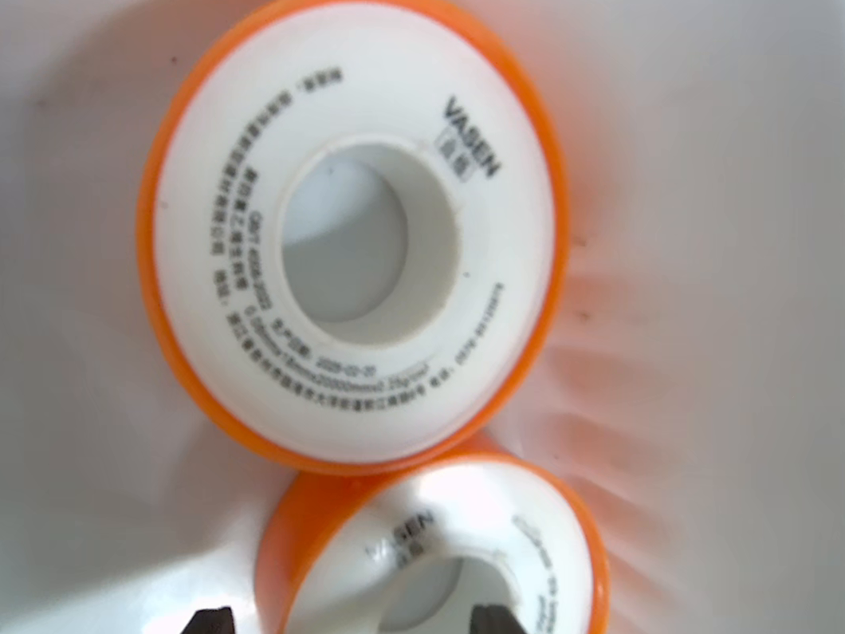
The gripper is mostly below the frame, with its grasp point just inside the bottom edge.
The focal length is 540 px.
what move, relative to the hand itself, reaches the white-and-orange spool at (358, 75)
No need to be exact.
Estimate: 0.00 meters right, 0.08 meters up and 0.03 meters forward.
